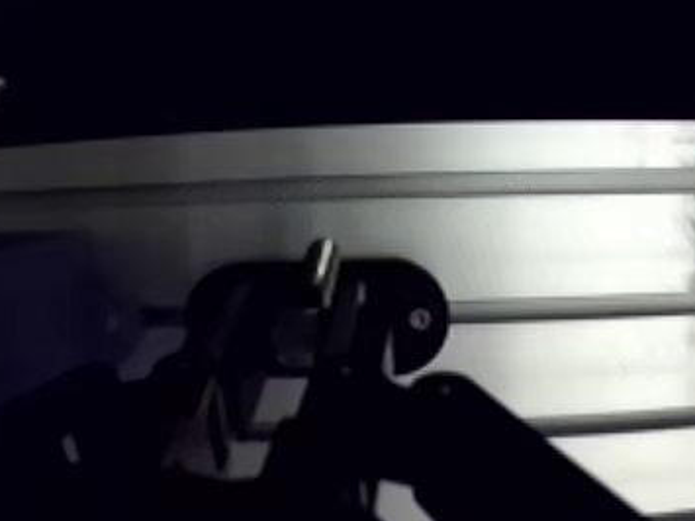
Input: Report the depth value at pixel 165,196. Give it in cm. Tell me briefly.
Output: The distance from the camera to pixel 165,196 is 30.5 centimeters.
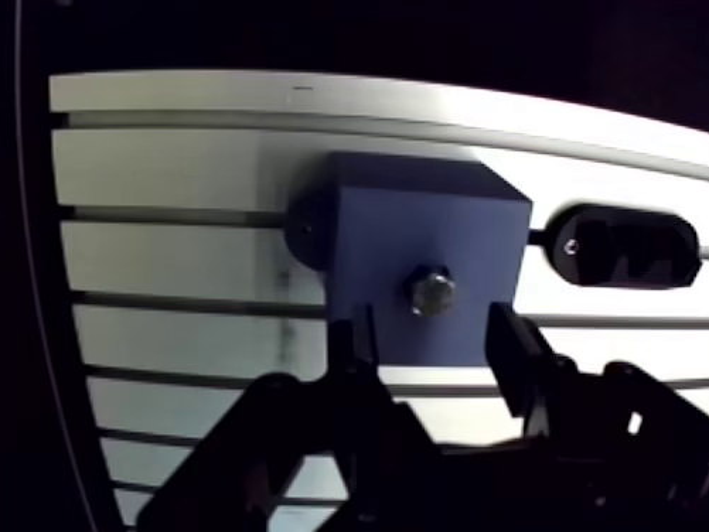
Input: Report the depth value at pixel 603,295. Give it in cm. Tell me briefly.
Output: The distance from the camera to pixel 603,295 is 29.9 centimeters.
